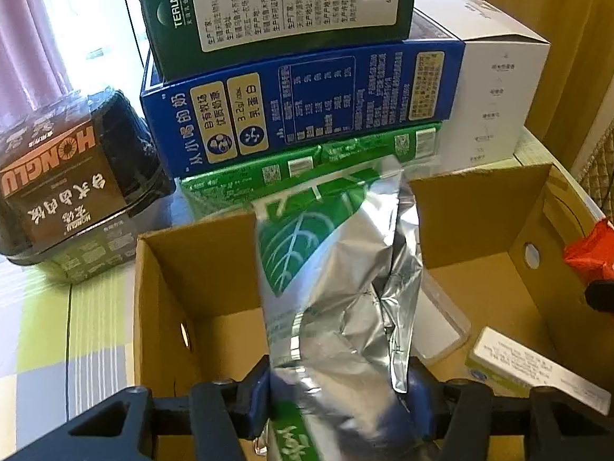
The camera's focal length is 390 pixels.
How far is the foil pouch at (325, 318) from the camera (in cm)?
13.8
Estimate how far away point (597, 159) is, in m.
0.776
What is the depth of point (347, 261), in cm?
13.7
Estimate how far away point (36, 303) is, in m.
0.347
